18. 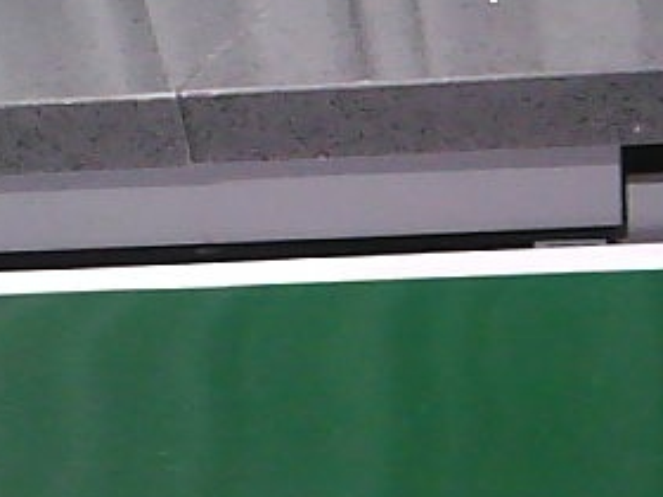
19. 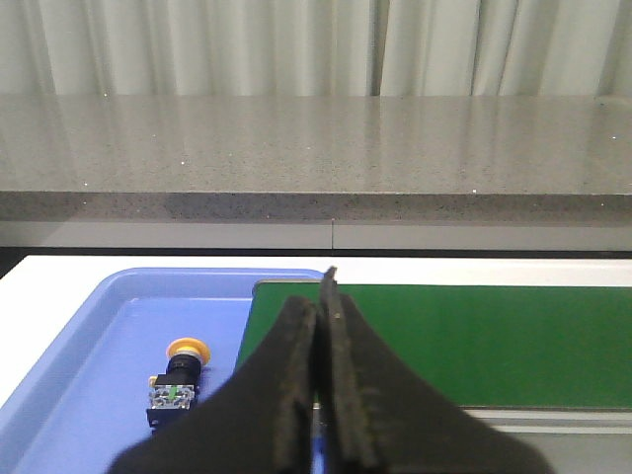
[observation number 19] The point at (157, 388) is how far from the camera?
Roughly 39.3 centimeters
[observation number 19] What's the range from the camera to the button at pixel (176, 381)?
Roughly 39.9 centimeters
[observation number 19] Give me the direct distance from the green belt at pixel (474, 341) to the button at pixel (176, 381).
Roughly 24.2 centimeters
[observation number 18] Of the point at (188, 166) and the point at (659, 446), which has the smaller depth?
The point at (659, 446)
